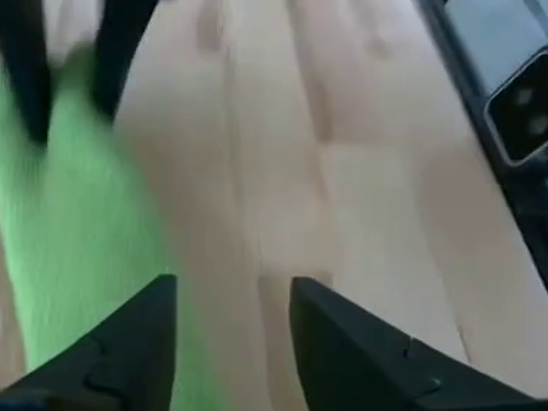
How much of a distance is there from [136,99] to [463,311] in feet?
0.538

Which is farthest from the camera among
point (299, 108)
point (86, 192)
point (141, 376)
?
point (299, 108)

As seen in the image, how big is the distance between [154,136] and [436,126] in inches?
5.81

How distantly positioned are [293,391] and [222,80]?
0.480 feet

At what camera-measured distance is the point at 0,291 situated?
0.148 meters

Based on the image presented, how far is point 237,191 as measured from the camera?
7.91 inches

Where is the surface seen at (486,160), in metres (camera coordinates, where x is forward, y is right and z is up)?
(0.260, 0.105, 0.022)

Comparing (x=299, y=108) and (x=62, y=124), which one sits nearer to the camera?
(x=62, y=124)

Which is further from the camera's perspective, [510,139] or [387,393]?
[510,139]

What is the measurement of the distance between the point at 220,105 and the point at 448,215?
115 millimetres

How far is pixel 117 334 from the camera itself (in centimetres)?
7.1

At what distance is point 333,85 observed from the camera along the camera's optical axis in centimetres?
25.7

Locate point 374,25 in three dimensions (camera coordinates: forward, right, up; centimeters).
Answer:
(29.9, 5.8, 10.7)

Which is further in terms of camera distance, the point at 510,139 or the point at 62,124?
the point at 510,139

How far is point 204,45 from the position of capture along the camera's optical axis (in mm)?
245

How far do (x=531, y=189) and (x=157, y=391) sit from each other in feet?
0.768

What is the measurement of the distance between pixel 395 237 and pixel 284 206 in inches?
1.95

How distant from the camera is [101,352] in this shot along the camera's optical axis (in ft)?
0.214

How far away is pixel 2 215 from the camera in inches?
6.33

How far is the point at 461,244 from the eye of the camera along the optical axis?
22.3 cm

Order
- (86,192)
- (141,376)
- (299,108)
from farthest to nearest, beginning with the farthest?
(299,108) → (86,192) → (141,376)

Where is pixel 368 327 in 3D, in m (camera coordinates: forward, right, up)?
(0.082, 0.015, -0.020)

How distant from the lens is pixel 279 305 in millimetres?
179
